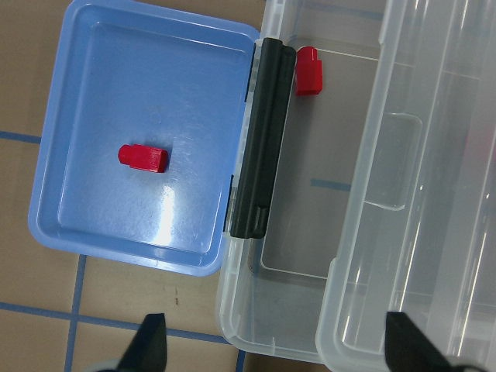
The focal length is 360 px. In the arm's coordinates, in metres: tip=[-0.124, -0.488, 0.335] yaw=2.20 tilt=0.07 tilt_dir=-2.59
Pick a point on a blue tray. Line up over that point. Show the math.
Blue tray: at (150, 75)
Where the gripper would land: (258, 220)
Gap right in the picture ≈ -0.143 m
Gap up in the picture ≈ 0.201 m
Picture right, in the arm's axes = (cos(yaw), sin(yaw)) = (cos(2.20), sin(2.20)) = (-0.589, 0.808)
Picture up, in the arm's axes = (-sin(yaw), cos(yaw)) = (-0.808, -0.589)
Move = gap right × picture right + gap up × picture up = -0.143 × (-0.589, 0.808) + 0.201 × (-0.808, -0.589) = (-0.078, -0.234) m
New position = tip + move = (-0.124, -0.488) + (-0.078, -0.234) = (-0.202, -0.722) m
Length of the move = √((-0.078)² + (-0.234)²) = 0.247 m
Already lined up (within 0.02 m)? 0.247 ≥ 0.02, so no
